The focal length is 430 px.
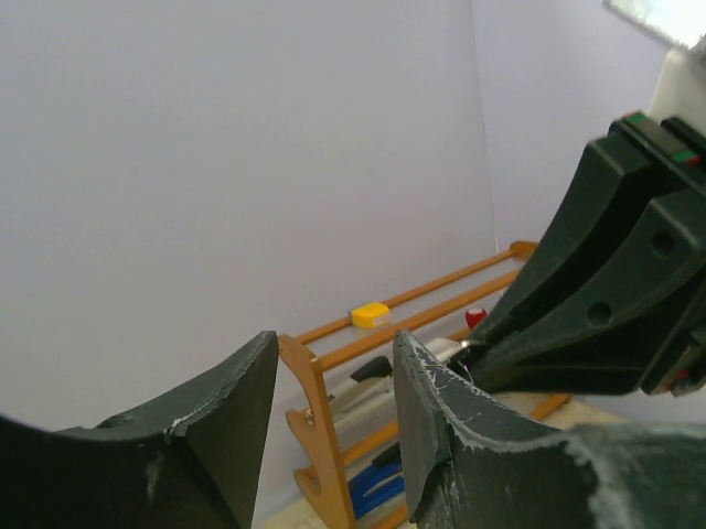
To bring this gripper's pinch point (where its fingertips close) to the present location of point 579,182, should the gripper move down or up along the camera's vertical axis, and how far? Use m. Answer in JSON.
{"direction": "up", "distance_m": 0.055}

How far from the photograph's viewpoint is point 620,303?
13.7cm

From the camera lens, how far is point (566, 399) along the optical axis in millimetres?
793

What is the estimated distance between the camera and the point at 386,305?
2.100 ft

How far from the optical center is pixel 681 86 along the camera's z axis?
0.447 ft

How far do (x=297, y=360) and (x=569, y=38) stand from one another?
65.3cm

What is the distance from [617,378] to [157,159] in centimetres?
57.0

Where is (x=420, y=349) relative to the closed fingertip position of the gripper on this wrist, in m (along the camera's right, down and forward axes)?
(0.027, 0.000, -0.019)

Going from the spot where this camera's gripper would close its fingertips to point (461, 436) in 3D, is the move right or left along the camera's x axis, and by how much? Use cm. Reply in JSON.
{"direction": "right", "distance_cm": 2.4}

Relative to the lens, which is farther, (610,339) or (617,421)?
(617,421)

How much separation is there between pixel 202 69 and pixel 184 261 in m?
0.263

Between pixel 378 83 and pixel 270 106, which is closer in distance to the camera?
pixel 270 106

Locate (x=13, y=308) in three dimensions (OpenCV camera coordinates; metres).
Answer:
(-0.411, 0.047, 0.505)

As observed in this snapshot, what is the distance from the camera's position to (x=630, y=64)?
0.617m

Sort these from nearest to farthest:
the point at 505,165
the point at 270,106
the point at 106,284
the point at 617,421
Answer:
the point at 106,284 → the point at 270,106 → the point at 617,421 → the point at 505,165

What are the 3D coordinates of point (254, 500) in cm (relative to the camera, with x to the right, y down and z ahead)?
(-2.8, 6.2, 11.3)

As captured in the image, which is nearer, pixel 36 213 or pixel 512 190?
pixel 36 213

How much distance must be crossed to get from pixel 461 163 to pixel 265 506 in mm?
709

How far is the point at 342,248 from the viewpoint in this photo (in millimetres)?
728

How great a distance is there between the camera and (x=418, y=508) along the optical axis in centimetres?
9.5

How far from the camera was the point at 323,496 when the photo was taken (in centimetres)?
60.2

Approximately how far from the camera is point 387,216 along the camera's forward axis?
30.30 inches

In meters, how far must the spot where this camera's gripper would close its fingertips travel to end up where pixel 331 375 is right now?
0.548

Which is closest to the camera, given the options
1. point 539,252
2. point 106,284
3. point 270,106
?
point 539,252

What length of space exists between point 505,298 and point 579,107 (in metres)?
0.657

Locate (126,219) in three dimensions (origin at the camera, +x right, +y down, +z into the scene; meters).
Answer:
(-0.302, -0.063, 0.555)

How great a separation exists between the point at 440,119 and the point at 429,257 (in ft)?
0.857
